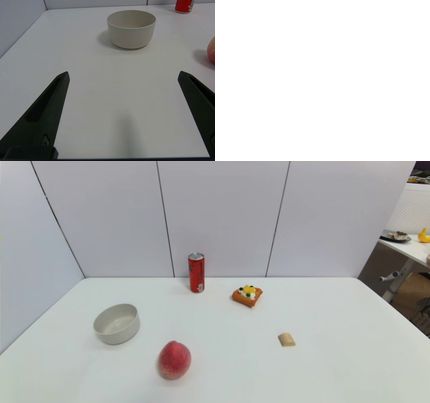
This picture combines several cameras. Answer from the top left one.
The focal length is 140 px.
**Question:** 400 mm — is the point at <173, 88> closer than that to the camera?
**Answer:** yes

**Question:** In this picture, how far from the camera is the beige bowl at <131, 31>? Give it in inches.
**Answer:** 11.2 in

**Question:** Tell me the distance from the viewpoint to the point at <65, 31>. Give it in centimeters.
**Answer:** 42.9 cm

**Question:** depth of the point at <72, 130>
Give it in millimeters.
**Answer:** 189 mm

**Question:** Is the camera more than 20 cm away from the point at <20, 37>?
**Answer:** yes

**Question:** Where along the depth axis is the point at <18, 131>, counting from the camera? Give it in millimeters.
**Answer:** 69 mm

